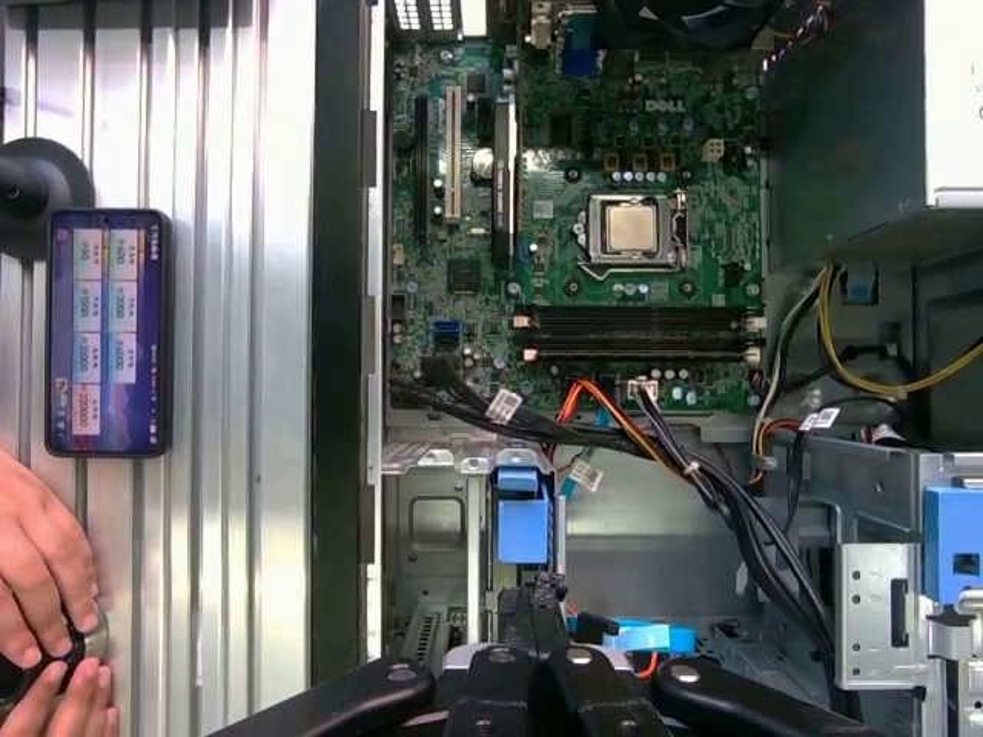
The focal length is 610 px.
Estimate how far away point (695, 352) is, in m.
0.388
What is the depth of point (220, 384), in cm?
41.5
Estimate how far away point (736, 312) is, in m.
0.391
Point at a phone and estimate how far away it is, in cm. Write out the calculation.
Location: (106, 329)
Endpoints: (108, 456), (111, 209)
Size in pixels = sqrt((111 - 108)^2 + (456 - 209)^2) = 247 px
True size ≈ 16.5 cm
Depth = focal length * true size / size in pixels = 610 * 16.5 / 247 = 40.7 cm
